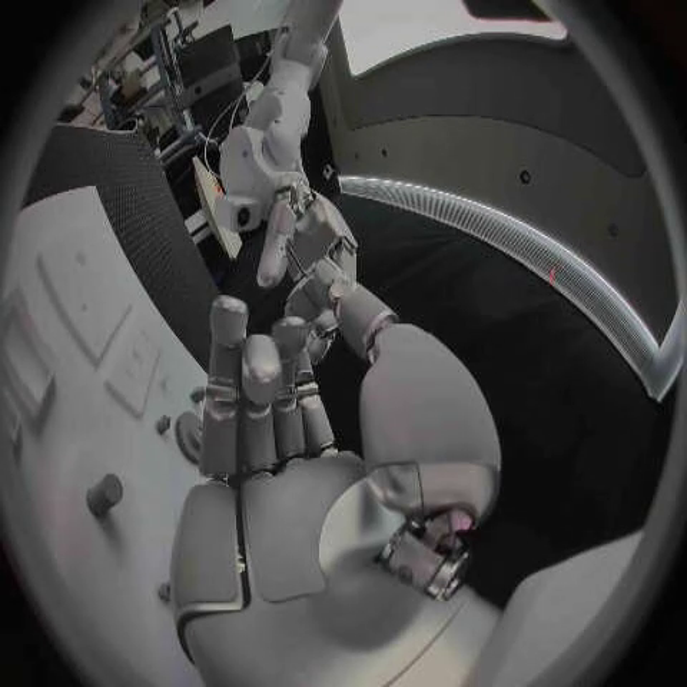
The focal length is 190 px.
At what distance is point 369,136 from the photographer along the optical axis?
1476mm

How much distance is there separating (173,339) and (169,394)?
0.096 m

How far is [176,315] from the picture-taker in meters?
0.298

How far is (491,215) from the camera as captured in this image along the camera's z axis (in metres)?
0.941

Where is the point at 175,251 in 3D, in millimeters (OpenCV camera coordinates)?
(-412, -183, 356)

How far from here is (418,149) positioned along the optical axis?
117.5 centimetres

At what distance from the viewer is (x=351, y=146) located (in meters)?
1.746

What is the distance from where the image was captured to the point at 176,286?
32.6 cm

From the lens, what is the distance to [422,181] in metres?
1.316

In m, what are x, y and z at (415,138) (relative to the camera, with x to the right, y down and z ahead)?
(0.606, -1.304, 1.129)

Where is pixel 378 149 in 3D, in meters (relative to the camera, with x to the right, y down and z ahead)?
(0.378, -1.504, 1.493)

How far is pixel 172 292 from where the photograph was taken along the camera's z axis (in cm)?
30.2

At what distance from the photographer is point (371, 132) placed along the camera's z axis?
1.430 m
